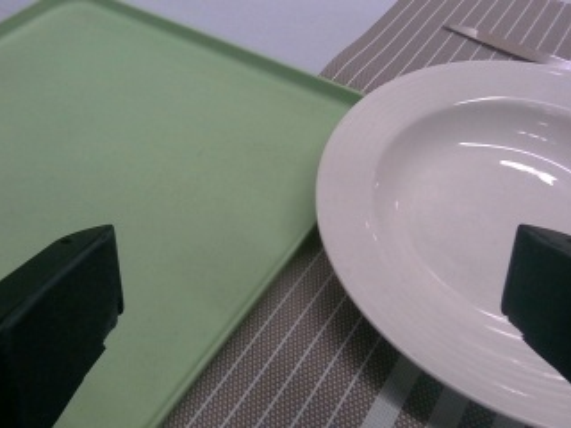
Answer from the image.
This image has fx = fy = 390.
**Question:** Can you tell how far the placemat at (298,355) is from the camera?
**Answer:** Estimated at 19.1 centimeters.

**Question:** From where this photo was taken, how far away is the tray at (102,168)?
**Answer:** Close to 26.6 centimeters.

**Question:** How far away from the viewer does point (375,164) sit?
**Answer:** Close to 21.9 centimeters.

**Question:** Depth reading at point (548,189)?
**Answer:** About 22.9 centimeters from the camera.

